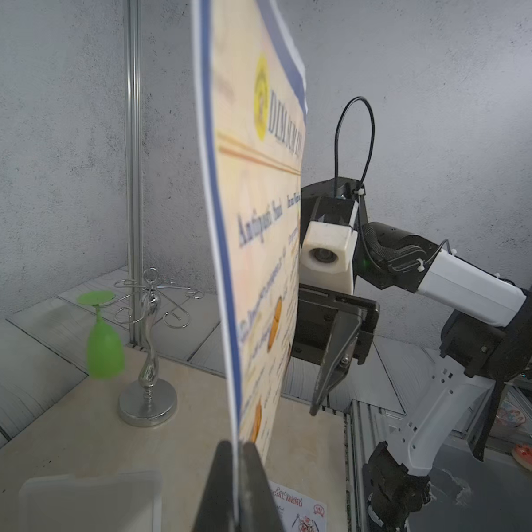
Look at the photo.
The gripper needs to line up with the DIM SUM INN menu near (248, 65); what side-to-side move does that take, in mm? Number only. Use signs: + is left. -5
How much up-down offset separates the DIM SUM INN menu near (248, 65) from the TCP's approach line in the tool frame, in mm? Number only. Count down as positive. -100
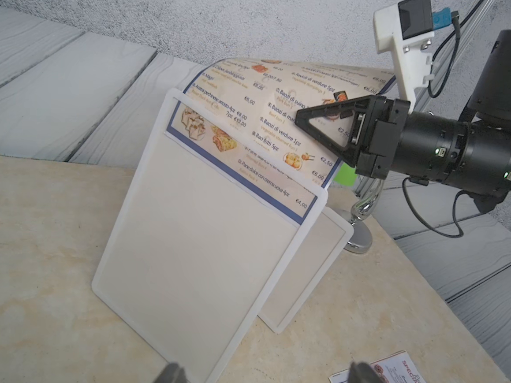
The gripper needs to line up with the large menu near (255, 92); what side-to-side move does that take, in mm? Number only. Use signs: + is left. +3
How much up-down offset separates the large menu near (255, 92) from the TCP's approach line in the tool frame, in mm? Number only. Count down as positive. -45
